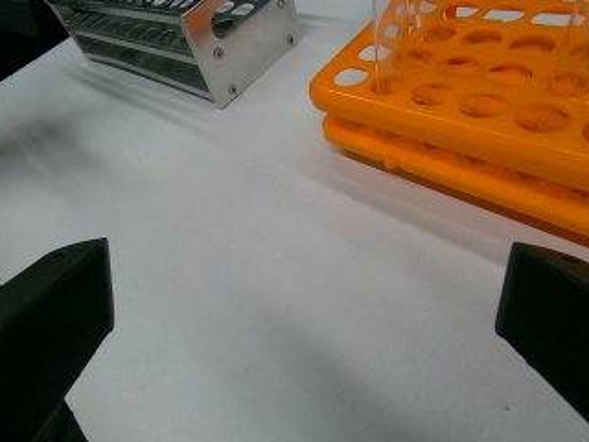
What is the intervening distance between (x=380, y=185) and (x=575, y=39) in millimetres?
100

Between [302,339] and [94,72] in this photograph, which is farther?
[94,72]

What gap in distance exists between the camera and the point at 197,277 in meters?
0.215

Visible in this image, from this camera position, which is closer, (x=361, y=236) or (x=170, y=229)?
(x=361, y=236)

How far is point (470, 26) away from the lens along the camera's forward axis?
0.208 m

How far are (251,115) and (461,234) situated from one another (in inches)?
6.77

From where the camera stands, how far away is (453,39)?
205 millimetres

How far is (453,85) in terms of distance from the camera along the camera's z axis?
185 mm

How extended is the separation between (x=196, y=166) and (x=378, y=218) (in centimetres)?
13.4

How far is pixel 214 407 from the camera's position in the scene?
17.0 centimetres

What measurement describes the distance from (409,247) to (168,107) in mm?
238

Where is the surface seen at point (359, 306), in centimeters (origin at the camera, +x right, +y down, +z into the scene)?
(2.9, 3.8, 18.2)

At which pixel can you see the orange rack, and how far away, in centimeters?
(518,118), 16.5 centimeters

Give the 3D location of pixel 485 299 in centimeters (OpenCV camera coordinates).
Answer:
(7.8, 3.2, 17.1)

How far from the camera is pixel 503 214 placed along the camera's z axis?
19.3 cm

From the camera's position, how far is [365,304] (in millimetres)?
182

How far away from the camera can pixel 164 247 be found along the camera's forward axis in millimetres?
235

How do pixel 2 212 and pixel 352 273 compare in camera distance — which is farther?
pixel 2 212
